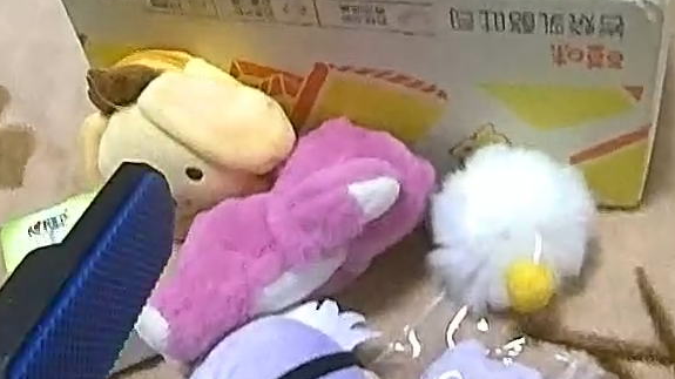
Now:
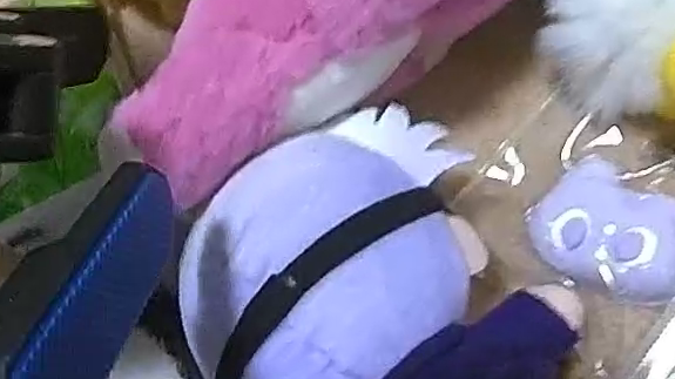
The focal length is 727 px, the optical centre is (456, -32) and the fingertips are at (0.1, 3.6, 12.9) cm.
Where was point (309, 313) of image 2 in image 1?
out of view
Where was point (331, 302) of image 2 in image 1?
out of view
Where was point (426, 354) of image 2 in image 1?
out of view
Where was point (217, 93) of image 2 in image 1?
[214, 288]
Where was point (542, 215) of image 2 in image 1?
[430, 375]
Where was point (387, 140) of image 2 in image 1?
[324, 322]
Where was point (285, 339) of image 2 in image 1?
out of view
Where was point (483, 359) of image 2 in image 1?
out of view
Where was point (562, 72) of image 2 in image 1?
[446, 280]
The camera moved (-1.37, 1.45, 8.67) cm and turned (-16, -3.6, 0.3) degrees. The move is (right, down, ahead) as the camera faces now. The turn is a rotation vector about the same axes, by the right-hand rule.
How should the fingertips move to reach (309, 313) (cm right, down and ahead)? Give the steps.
Match in image 1: out of view, so can't triangulate
Estimated depth ≈ 11.4 cm
Right of the camera ≈ -2.6 cm
Down from the camera ≈ 6.0 cm
From the fingertips = (right, down, depth) - fingertips = (-2.6, 6.0, 11.4) - (0.1, 3.6, 12.9) = (-2.7, 2.4, -1.5) cm
Between the fingers? no
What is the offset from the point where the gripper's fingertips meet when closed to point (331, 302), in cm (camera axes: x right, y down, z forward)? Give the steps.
Match in image 1: out of view, so can't triangulate
Estimated depth ≈ 11.6 cm
Right of the camera ≈ -2.2 cm
Down from the camera ≈ 5.8 cm
From the fingertips = (right, down, depth) - fingertips = (-2.2, 5.8, 11.6) - (0.1, 3.6, 12.9) = (-2.3, 2.2, -1.3) cm
Between the fingers? maybe
